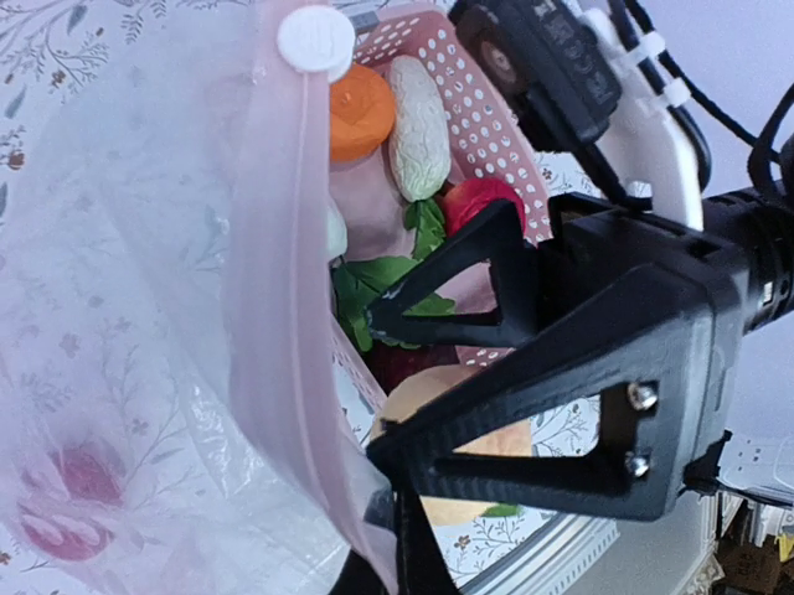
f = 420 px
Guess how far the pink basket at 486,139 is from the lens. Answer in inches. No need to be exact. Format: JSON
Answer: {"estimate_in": 13}
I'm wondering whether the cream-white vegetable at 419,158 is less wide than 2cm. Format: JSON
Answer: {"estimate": false}
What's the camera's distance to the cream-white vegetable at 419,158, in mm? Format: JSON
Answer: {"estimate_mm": 316}
